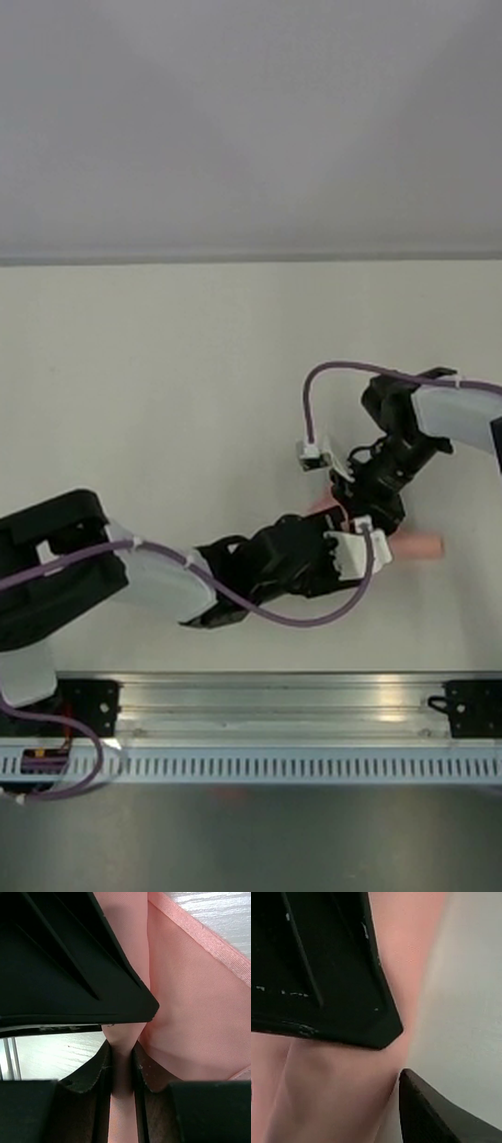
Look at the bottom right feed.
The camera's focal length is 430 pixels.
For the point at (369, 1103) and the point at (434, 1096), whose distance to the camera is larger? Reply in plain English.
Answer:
I think the point at (369, 1103).
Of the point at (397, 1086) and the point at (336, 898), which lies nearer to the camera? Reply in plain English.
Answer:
the point at (336, 898)
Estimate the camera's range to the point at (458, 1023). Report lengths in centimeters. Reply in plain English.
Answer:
Close to 15.6 centimetres.
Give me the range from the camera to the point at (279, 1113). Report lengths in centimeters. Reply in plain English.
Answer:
I'd estimate 15.0 centimetres.
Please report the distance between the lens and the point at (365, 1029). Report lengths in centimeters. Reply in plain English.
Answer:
Depth: 13.6 centimetres.
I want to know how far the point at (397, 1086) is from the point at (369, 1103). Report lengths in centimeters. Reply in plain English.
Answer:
My estimate is 1.4 centimetres.
